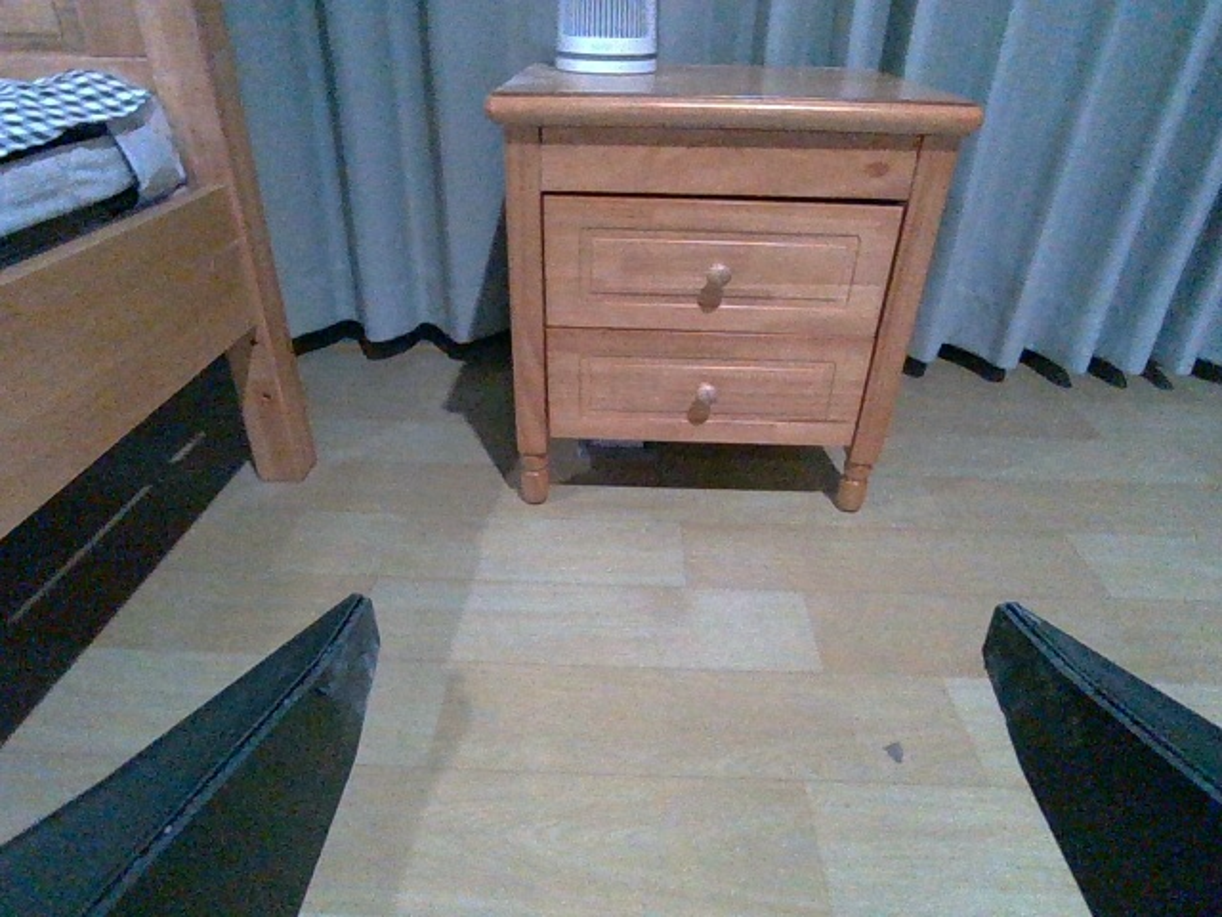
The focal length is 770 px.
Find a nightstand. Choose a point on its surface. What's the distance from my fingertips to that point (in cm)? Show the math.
Where the fingertips would meet: at (677, 630), depth ≈ 10.2 cm
Nightstand: at (722, 228), depth ≈ 80.3 cm
Forward = object depth − fingertip depth = 80.3 − 10.2 = 70.1 cm
Right of the fingertips ≈ 11.0 cm
Down from the fingertips ≈ -27.6 cm
Straight-line distance = √(forward² + right² + down²) = √(70.1² + 11.0² + (-27.6)²) = 76.1 cm
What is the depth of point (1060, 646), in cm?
8.8
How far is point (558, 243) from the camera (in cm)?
80.9
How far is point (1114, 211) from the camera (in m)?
1.147
